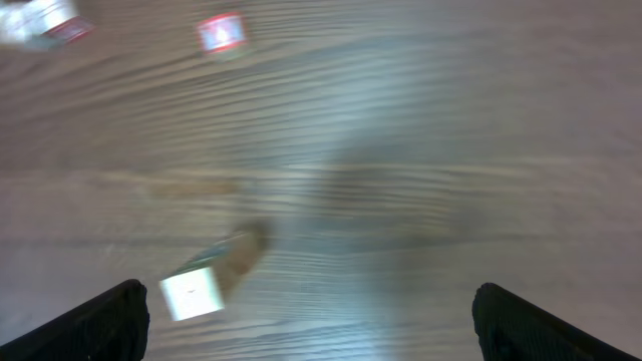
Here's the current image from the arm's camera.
### Find the distance between the point at (x=430, y=162) and the camera.
[a] 19.0 inches [b] 12.2 inches
[b] 12.2 inches

### Range to the point at (x=577, y=68)?
[a] 6.2 inches [b] 11.3 inches [c] 36.8 inches [d] 20.4 inches
[b] 11.3 inches

### distance camera the point at (x=548, y=85)
[a] 21.8 inches [b] 11.4 inches
[b] 11.4 inches

### If you stretched a string from the point at (x=189, y=56) straight to the point at (x=110, y=172), how long would it be?
[a] 5.9 inches [b] 9.8 inches [c] 3.6 inches
[a] 5.9 inches

